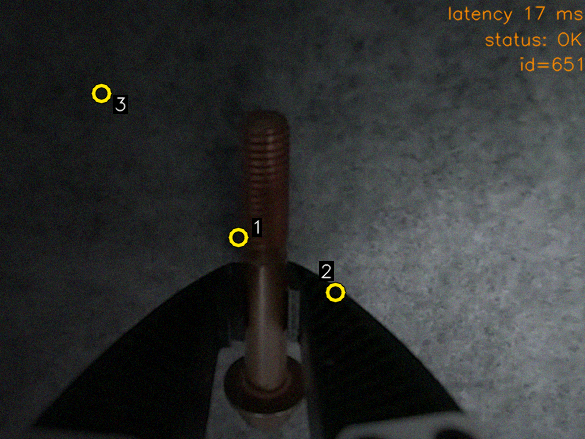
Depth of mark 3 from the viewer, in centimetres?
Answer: 11.2 cm
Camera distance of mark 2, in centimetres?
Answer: 11.6 cm
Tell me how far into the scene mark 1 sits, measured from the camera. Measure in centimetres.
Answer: 12.9 cm
